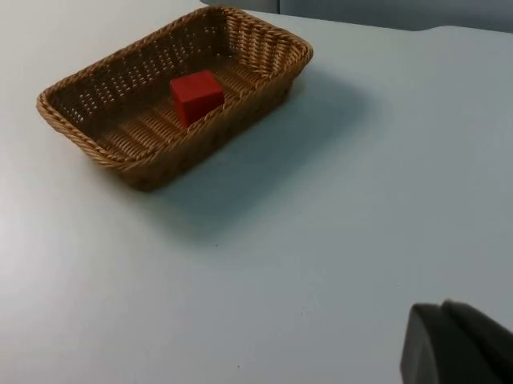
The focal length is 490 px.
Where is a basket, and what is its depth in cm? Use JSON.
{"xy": [216, 128], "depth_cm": 53.2}
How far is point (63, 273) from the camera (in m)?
0.463
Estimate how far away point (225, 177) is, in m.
0.534
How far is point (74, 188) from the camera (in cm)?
53.7
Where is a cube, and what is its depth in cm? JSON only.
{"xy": [196, 97], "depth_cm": 55.1}
